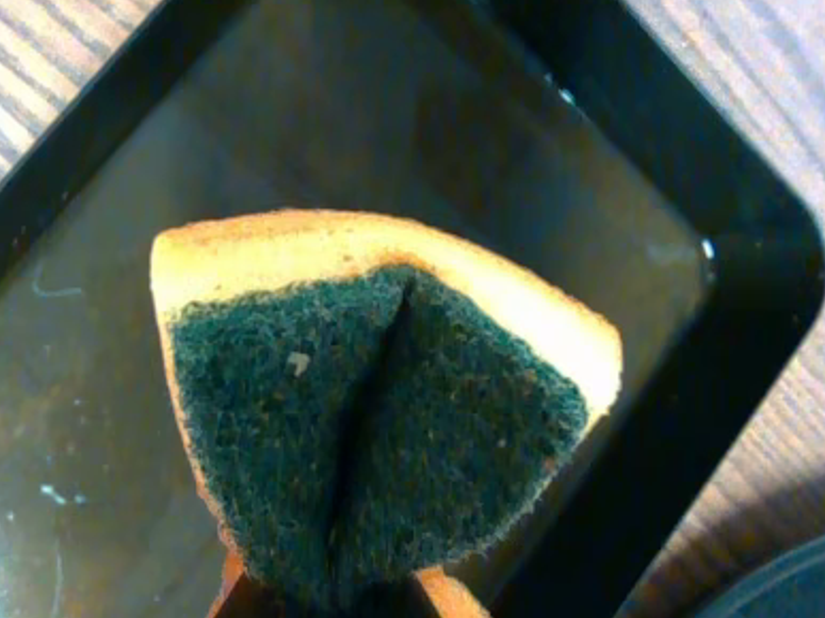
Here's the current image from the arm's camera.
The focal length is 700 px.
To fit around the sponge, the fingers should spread 1.8 in.
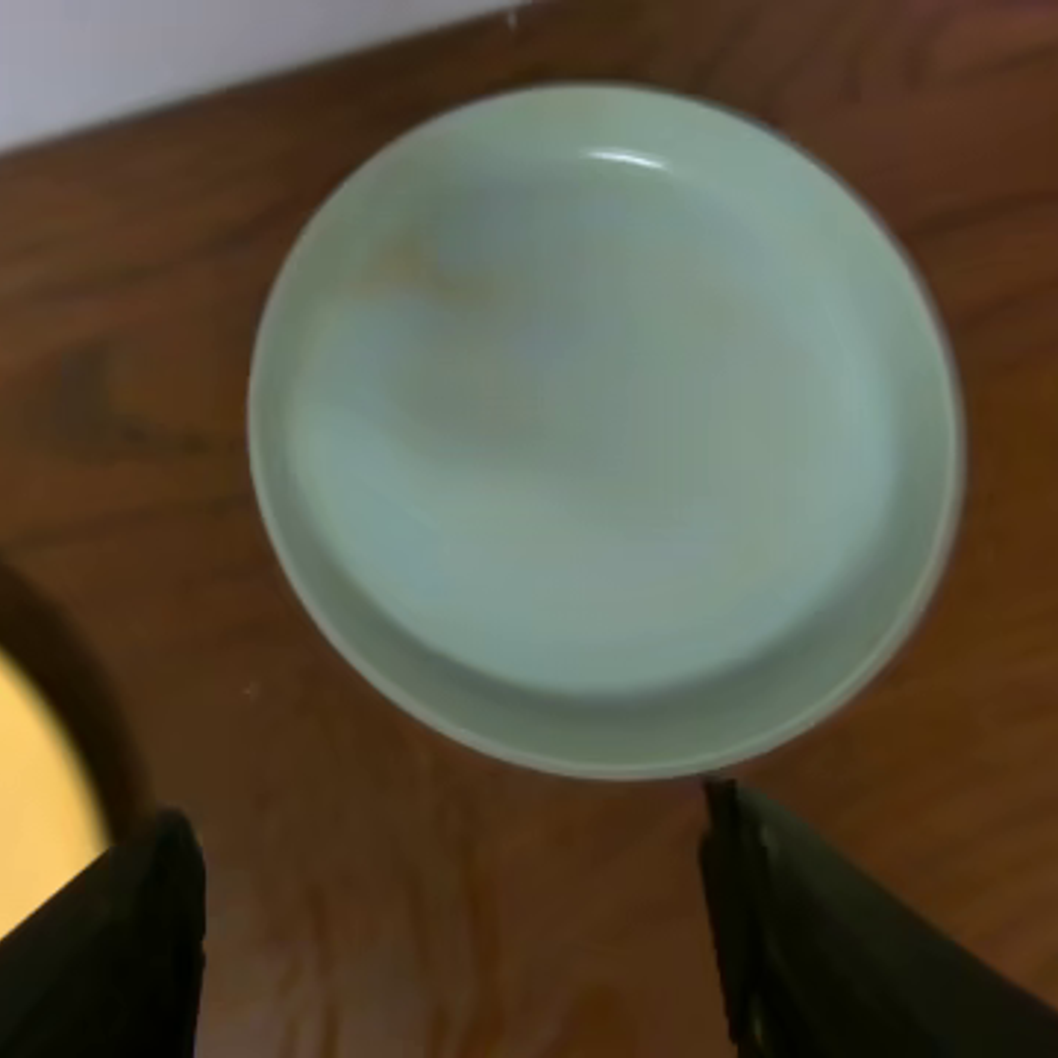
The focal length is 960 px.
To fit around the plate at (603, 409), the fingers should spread 7.7 in.
